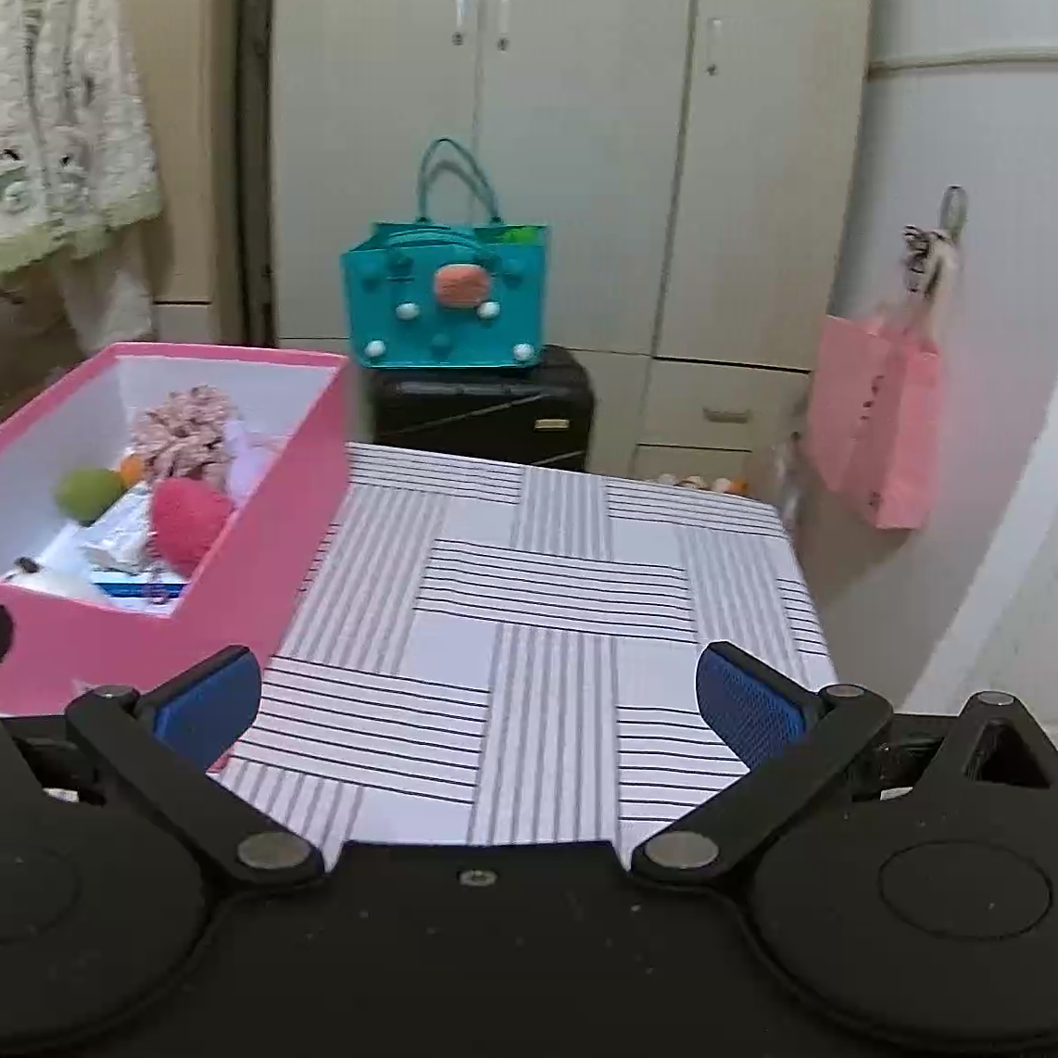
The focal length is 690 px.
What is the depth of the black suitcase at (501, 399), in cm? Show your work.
Actual size ~ 34.9 cm
Opposite edges: (366, 383), (594, 411)
Size in pixels = sqrt((594 - 366)**2 + (411 - 383)**2) = 230 px
Distance from the camera = focal length * actual size / size in pixels = 690 * 34.9 / 230 = 104.7 cm
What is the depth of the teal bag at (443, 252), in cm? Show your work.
Actual size ~ 28.3 cm
Opposite edges: (347, 251), (547, 255)
Size in pixels = sqrt((547 - 347)**2 + (255 - 251)**2) = 200 px
Distance from the camera = focal length * actual size / size in pixels = 690 * 28.3 / 200 = 97.6 cm
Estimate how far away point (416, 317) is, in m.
0.986
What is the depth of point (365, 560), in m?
0.454
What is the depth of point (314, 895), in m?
0.055
